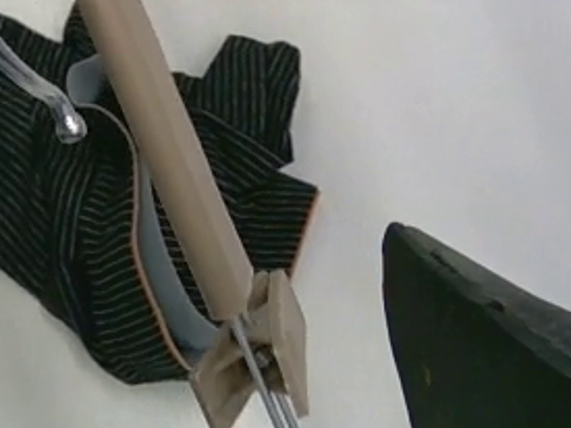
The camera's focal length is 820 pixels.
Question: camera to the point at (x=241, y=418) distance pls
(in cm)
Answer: 43.4

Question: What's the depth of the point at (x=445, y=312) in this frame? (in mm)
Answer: 121

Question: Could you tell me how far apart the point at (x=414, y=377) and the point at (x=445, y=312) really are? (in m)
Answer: 0.020

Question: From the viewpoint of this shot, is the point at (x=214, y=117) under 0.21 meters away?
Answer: no

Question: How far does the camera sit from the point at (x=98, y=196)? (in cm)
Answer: 40.5

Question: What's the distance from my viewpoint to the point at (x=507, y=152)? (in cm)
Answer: 50.5

